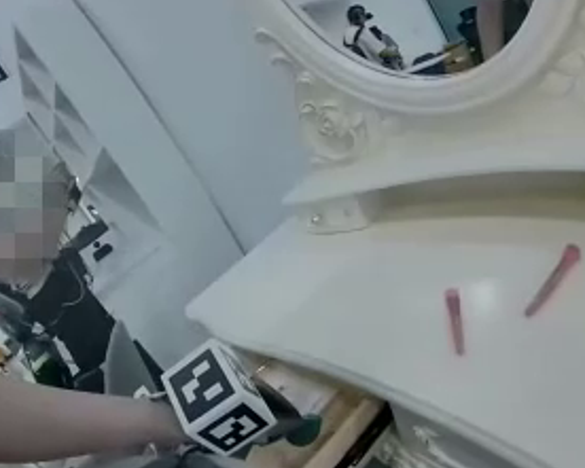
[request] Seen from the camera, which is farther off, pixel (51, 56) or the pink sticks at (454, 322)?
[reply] pixel (51, 56)
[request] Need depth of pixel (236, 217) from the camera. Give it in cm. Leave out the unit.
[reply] 127.1
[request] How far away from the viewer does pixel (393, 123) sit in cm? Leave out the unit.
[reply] 59.8
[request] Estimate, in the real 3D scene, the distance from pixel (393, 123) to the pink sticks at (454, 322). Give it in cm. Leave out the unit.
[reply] 38.4
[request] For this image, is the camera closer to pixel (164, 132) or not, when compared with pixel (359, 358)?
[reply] No
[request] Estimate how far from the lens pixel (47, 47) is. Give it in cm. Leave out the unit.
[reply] 92.0
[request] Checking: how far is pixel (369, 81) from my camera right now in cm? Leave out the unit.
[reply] 56.6
